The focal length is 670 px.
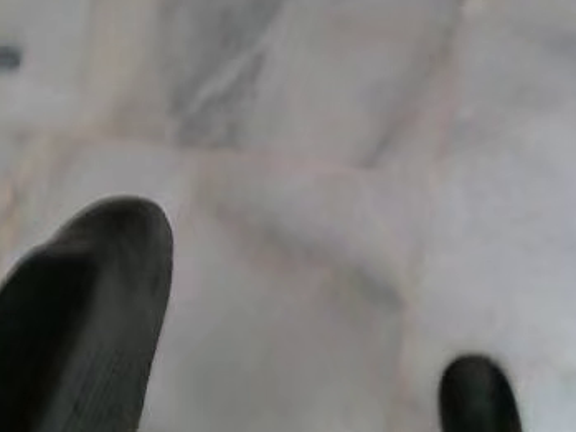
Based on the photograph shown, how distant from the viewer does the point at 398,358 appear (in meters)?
0.647

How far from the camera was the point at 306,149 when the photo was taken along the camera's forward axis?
27.69 inches

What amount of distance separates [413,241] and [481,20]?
239mm

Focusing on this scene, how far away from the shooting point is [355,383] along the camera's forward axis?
656 millimetres

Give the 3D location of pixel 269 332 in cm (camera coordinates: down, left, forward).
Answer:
(11.8, 1.7, 68.8)

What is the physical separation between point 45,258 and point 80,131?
0.759m

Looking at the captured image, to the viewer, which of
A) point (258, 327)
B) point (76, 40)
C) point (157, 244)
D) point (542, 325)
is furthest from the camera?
point (76, 40)

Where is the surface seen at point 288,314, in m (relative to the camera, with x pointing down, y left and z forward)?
(0.100, -0.001, 0.685)

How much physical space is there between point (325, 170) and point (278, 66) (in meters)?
0.132

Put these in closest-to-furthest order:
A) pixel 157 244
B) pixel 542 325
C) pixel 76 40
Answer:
1. pixel 157 244
2. pixel 542 325
3. pixel 76 40

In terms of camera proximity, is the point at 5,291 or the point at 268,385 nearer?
the point at 5,291

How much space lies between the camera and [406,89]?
26.81 inches

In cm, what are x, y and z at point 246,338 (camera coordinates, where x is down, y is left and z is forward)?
(12.6, 4.1, 69.4)

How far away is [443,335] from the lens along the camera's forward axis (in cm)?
63.8

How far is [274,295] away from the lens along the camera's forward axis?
2.269 feet

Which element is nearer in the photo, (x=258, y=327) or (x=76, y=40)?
(x=258, y=327)

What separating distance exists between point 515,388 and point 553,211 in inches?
6.64

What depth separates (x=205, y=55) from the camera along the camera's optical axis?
0.763m

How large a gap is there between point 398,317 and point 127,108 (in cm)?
39.3

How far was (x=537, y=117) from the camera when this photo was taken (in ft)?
2.096

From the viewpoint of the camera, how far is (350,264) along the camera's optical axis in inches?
26.49

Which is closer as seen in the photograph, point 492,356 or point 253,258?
point 492,356

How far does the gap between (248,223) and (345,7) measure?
0.258 meters
